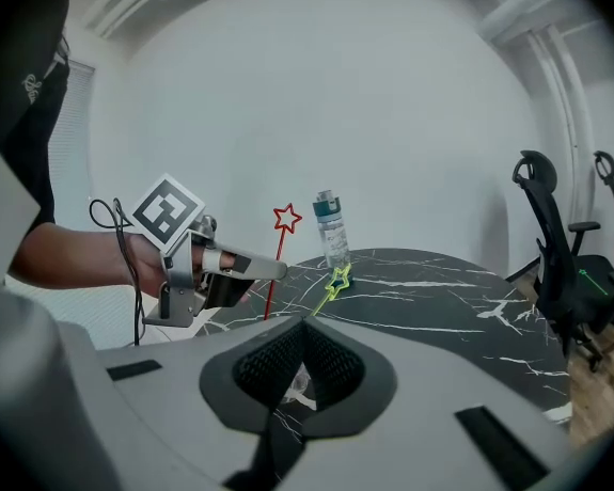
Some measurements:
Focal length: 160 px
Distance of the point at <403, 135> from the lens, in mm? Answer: About 586 mm
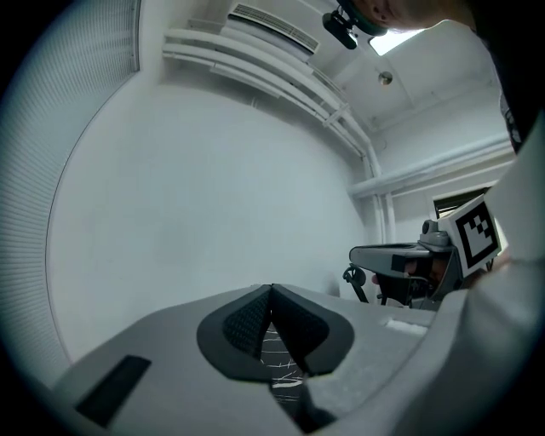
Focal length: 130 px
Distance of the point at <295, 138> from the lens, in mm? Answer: About 1403 mm
